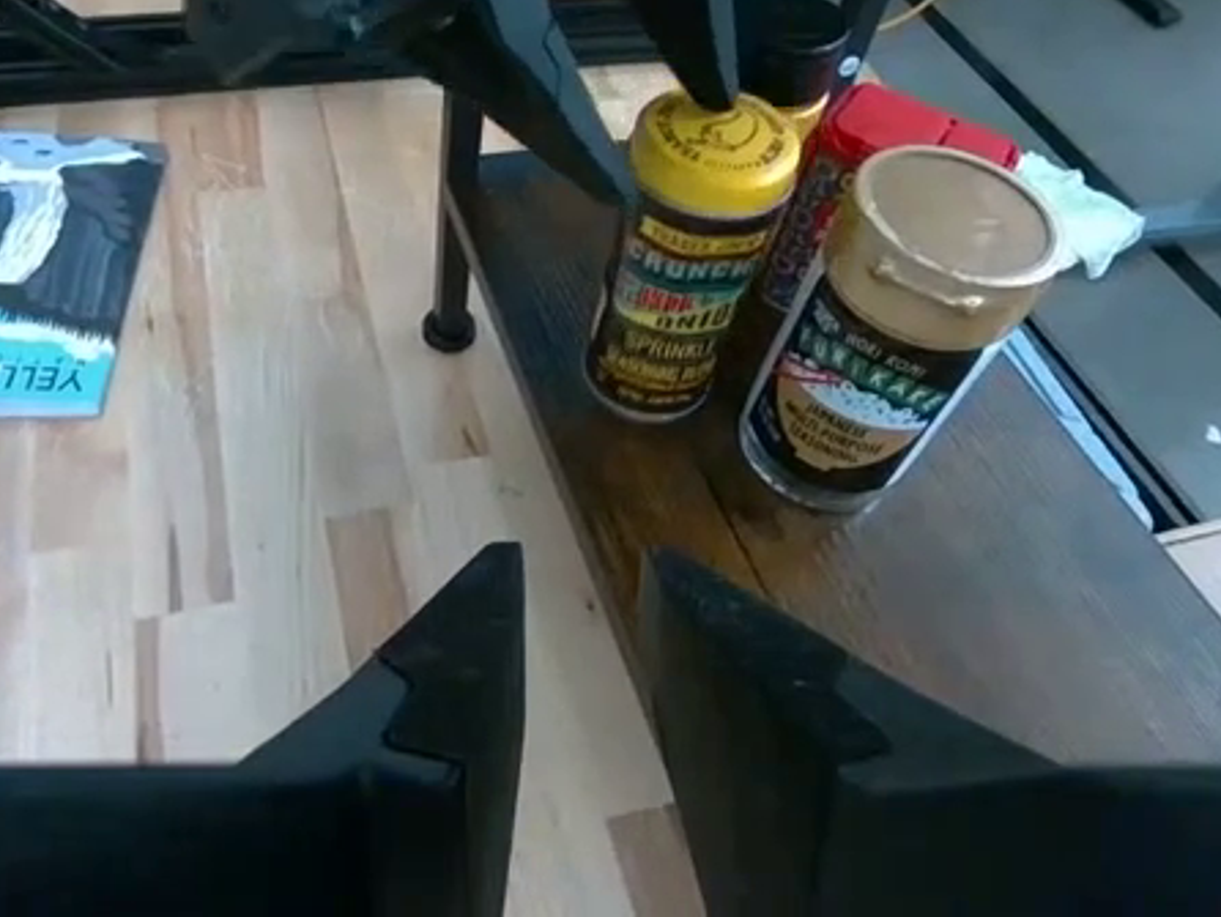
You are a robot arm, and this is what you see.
measured depth of the black lid @ (789, 23) = 29.6 centimeters
required jaw opening for the tan-lidded jar @ (934, 269) = 5.5 centimeters
the tan-lidded jar @ (934, 269) size along longest axis = 12.1 centimeters
